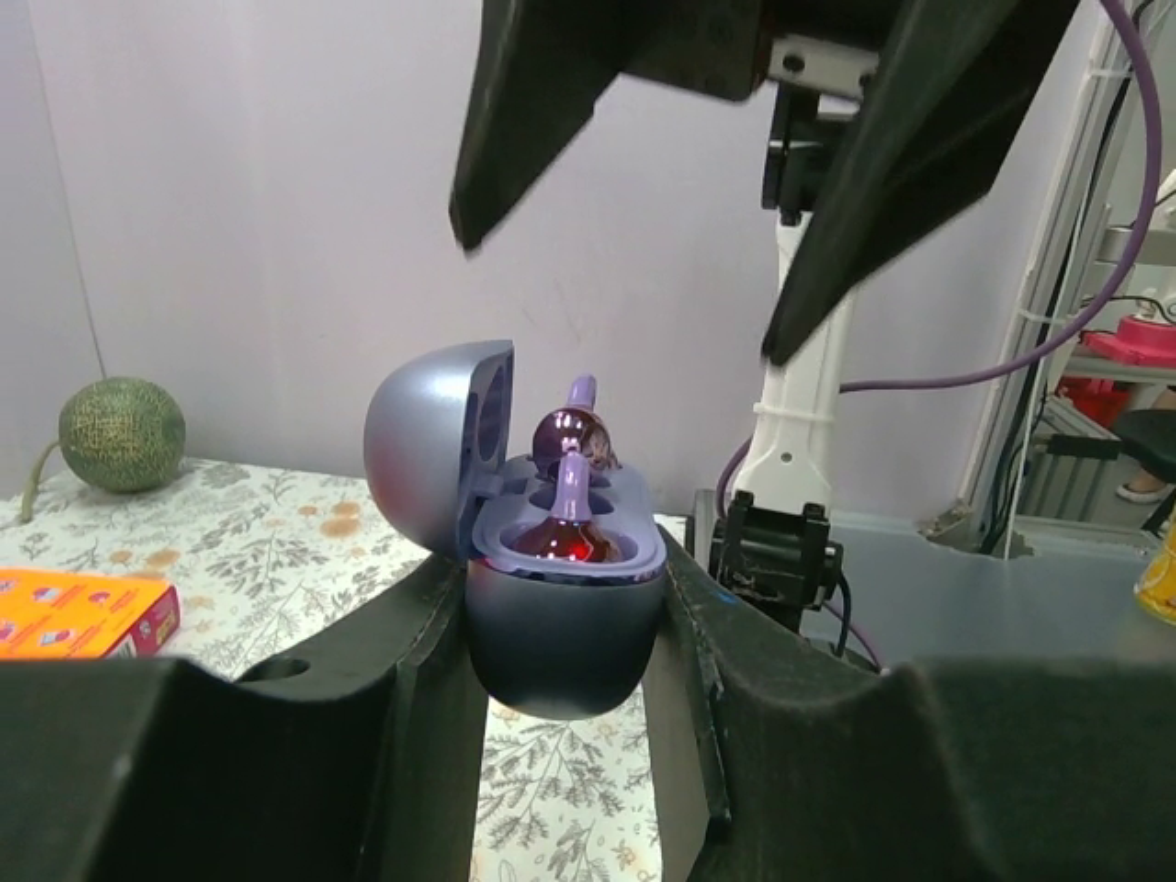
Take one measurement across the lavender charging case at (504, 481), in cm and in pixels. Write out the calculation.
Physical size ≈ 5.3 cm
Endpoints: (429, 355), (629, 693)
Size in the image = √((629 − 429)² + (693 − 355)²) = 393 px
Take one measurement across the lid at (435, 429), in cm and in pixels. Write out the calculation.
Physical size ≈ 2.6 cm
Endpoints: (423, 544), (445, 349)
Size in the image = √((445 − 423)² + (544 − 349)²) = 196 px
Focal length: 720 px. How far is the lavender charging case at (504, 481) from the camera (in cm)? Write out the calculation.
Depth = focal length × physical size ÷ size in the image = 720 × 5.3 ÷ 393 = 9.7 cm
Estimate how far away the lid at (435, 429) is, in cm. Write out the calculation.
Depth = focal length × physical size ÷ size in the image = 720 × 2.6 ÷ 196 = 9.6 cm
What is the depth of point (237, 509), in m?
0.756
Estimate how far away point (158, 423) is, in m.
0.748
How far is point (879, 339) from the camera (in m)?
0.733
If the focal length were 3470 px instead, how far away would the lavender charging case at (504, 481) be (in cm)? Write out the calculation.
Depth = focal length × physical size ÷ size in the image = 3470 × 5.3 ÷ 393 = 46.8 cm
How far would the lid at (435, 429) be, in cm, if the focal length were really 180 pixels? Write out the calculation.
Depth = focal length × physical size ÷ size in the image = 180 × 2.6 ÷ 196 = 2.4 cm
